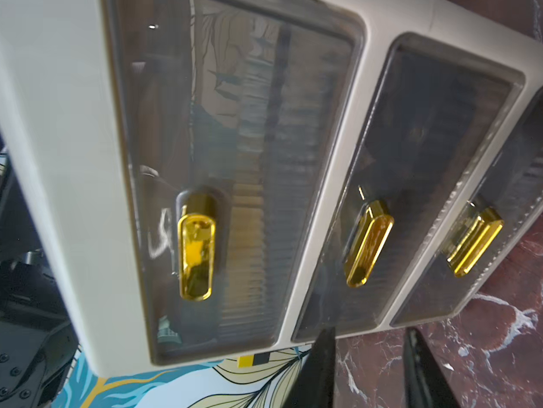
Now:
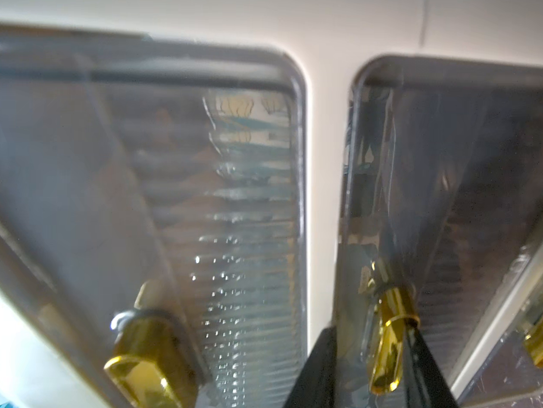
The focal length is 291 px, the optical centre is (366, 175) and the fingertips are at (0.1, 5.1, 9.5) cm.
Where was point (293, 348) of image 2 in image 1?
[296, 239]
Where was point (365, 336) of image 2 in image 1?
[347, 243]
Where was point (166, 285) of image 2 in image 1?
[232, 166]
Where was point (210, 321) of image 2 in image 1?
[244, 206]
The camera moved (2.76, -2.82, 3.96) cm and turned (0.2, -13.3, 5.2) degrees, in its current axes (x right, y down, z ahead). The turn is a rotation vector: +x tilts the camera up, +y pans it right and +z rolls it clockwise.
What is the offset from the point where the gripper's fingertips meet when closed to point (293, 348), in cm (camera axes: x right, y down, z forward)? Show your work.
Same point in image 1: (296, 239)
Lens distortion: small
Corrected for the turn = (296, 239) rotated by (-0.2, 13.3, -5.2) degrees = (371, 241)
Shift in y = 241 − 348 = -107 px
Pixels from centre = 241 − 175 = 66 px
Depth = (focal length × move down − pixels from centre × move ahead) / shift = (291 × (-2.82) − 66 × 3.96) / (-107) = (-820.62 − 261.36) / (-107) = -1081.98 / (-107) = 10.1 cm
Right of the camera ≈ -2.5 cm
Down from the camera ≈ 5.6 cm
From the fingertips = (right, down, depth) − fingertips = (-2.5, 5.6, 10.1) − (0.1, 5.1, 9.5) = (-2.6, 0.5, 0.6) cm
Between the fingers? maybe
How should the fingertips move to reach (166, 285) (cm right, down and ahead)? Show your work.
Same point in image 1: (232, 166)
Lens distortion: small
Corrected for the turn = (232, 166) rotated by (-0.2, 13.3, -5.2) degrees = (307, 176)
Shift in x = 307 − 166 = 141 px
Pixels from centre = 307 − 366 = -59 px
Depth = (focal length × move right − pixels from centre × move ahead) / shift = (291 × 2.76 − (-59) × 3.96) / 141 = (803.16 − (-233.64)) / 141 = 1036.8 / 141 = 7.4 cm
Right of the camera ≈ -5.1 cm
Down from the camera ≈ 2.6 cm
From the fingertips = (right, down, depth) − fingertips = (-5.1, 2.6, 7.4) − (0.1, 5.1, 9.5) = (-5.2, -2.5, -2.1) cm
Between the fingers? no
